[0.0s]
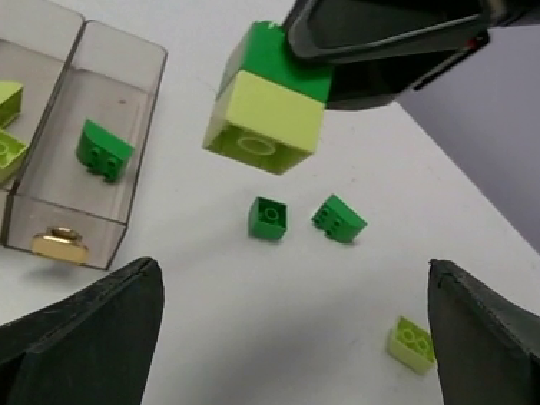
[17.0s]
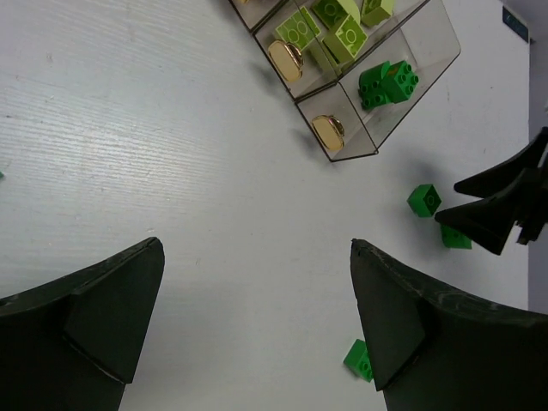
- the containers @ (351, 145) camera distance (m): 0.340
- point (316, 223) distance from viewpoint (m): 0.366
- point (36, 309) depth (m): 0.069
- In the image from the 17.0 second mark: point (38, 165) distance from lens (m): 0.233
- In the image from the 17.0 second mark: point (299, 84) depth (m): 0.333
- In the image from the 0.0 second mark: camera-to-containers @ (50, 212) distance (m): 0.401
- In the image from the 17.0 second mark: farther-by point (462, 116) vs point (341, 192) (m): 0.146
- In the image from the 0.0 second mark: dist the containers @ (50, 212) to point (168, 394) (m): 0.155
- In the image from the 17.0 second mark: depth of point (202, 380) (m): 0.291
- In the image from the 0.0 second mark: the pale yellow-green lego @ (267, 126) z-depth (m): 0.181
